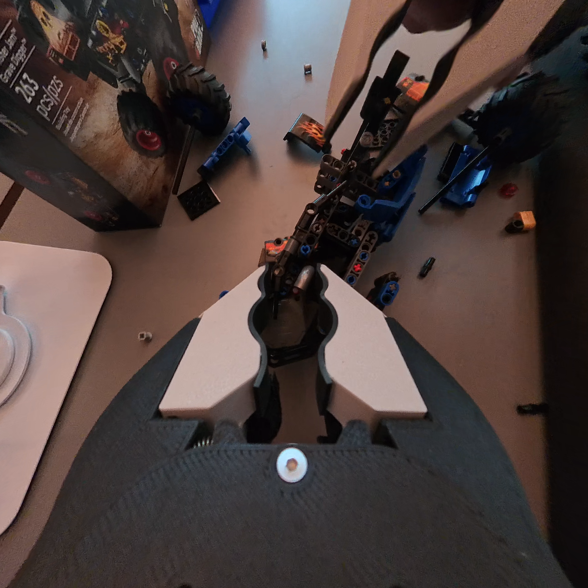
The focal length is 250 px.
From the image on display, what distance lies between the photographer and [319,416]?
0.170m

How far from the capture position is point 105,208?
0.207 metres

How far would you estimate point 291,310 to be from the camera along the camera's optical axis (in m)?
0.137

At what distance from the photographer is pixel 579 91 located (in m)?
0.193

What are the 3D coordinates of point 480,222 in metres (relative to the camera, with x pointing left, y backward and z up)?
(-0.147, -0.195, 0.057)

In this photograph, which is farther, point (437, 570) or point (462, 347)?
point (462, 347)

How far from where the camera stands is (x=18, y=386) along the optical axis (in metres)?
0.203

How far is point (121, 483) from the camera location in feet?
0.164

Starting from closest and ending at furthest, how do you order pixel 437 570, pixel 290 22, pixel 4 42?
pixel 437 570 < pixel 4 42 < pixel 290 22

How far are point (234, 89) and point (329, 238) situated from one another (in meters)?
0.251

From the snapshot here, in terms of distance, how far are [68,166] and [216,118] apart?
134 millimetres

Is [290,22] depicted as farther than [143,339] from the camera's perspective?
Yes

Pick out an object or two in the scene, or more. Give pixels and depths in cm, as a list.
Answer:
- toy truck box (47,95): 13.9 cm
- brick chassis (342,219): 15.1 cm

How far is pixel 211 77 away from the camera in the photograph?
213 millimetres

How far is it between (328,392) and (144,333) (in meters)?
0.182

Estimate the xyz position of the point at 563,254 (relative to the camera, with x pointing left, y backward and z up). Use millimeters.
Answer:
(-182, -167, 27)

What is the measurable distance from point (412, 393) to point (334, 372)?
21 millimetres

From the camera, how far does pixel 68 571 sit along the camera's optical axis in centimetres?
3.7
